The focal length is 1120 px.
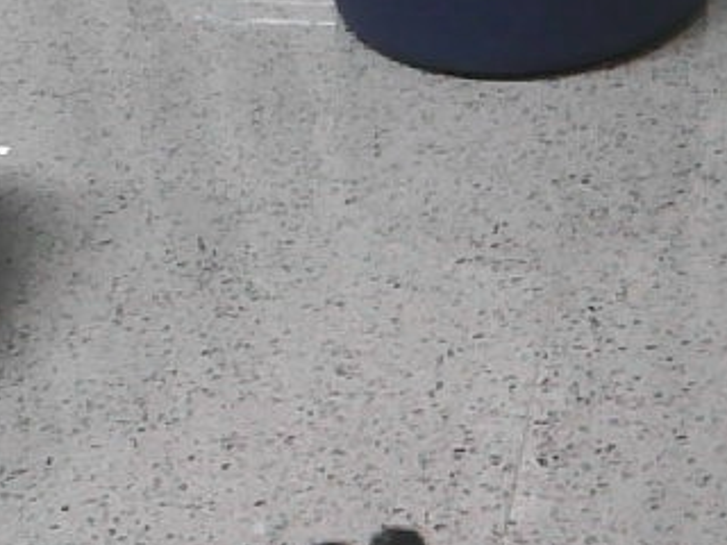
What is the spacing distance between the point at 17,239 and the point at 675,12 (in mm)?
258

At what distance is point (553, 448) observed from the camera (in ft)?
0.966

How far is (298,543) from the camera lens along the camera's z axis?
0.915ft

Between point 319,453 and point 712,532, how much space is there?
0.102m

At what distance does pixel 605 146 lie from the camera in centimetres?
39.3

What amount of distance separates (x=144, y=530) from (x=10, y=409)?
0.065 m

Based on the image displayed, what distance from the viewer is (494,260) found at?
13.90 inches

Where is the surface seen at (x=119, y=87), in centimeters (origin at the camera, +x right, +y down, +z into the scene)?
(-9.9, -7.5, 45.6)

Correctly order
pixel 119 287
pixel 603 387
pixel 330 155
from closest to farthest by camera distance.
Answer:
pixel 603 387 → pixel 119 287 → pixel 330 155

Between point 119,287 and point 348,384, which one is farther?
point 119,287

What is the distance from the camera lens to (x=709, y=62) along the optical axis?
1.401 feet

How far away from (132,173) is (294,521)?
0.568ft

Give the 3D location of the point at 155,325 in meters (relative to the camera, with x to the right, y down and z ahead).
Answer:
(-0.064, 0.017, 0.346)

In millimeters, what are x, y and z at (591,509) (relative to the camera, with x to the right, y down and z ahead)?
(57, 59, 278)

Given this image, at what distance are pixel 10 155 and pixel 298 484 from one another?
20.2cm

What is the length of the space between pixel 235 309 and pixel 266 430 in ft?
0.170

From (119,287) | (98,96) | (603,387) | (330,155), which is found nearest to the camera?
(603,387)

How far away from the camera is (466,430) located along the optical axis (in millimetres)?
302

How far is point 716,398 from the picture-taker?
0.302 metres

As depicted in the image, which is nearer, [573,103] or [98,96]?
[573,103]

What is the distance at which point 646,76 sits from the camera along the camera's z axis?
424mm

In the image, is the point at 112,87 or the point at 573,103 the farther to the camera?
the point at 112,87

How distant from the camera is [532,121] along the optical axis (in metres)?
0.409
